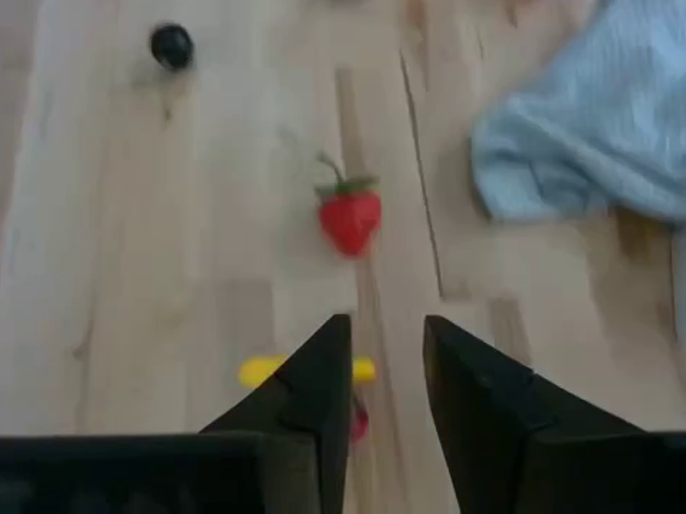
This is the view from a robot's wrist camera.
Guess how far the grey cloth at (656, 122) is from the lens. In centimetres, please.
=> Estimated at 26 centimetres.
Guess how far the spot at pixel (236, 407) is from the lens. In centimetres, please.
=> Estimated at 7 centimetres.
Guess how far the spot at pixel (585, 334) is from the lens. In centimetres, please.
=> Estimated at 25 centimetres.
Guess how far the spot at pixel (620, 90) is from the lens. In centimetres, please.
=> Estimated at 26 centimetres.
